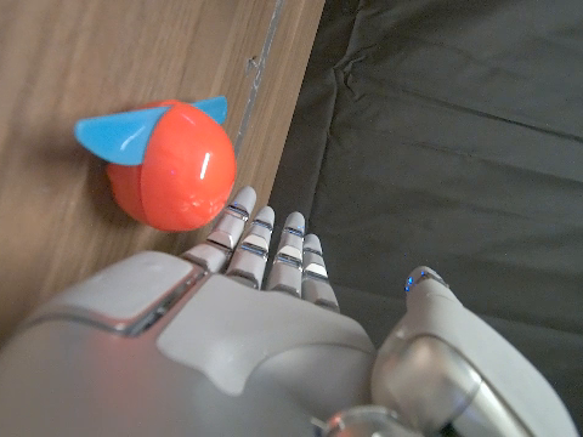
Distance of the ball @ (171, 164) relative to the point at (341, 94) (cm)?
roughly 51.5cm

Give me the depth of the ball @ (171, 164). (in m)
The ball @ (171, 164) sits about 0.110m away.

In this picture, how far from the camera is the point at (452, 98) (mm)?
Around 545mm.

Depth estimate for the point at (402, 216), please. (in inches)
It's roughly 21.2in from the lens.

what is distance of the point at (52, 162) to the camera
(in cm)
That's 9.8cm.

